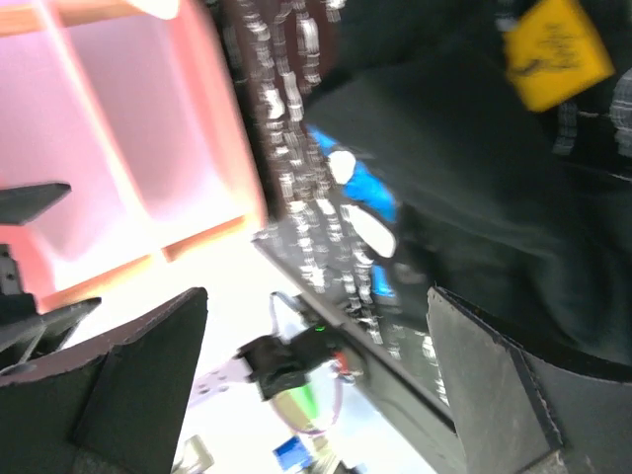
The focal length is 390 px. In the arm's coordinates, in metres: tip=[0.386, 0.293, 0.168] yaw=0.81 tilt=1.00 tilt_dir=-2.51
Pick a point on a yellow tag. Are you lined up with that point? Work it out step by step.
Yellow tag: pixel (558, 49)
Where the gripper would land if it went straight down: (470, 213)
Offset right in the picture ≈ -0.018 m (measured in the arm's xy plane; from this camera angle, the point appears right of the landing spot)
Offset up in the picture ≈ 0.061 m
Picture right, in the arm's axes = (cos(yaw), sin(yaw)) = (cos(0.81), sin(0.81)) = (0.689, 0.724)
Picture up, in the arm's axes = (-sin(yaw), cos(yaw)) = (-0.724, 0.689)
Move = offset right × picture right + offset up × picture up = -0.018 × (0.689, 0.724) + 0.061 × (-0.724, 0.689) = (-0.057, 0.029) m
New position = tip + move = (0.386, 0.293) + (-0.057, 0.029) = (0.329, 0.322) m
Length of the move = √((-0.057)² + 0.029²) = 0.064 m
Lined up (within 0.02 m)? 0.064 ≥ 0.02, so no
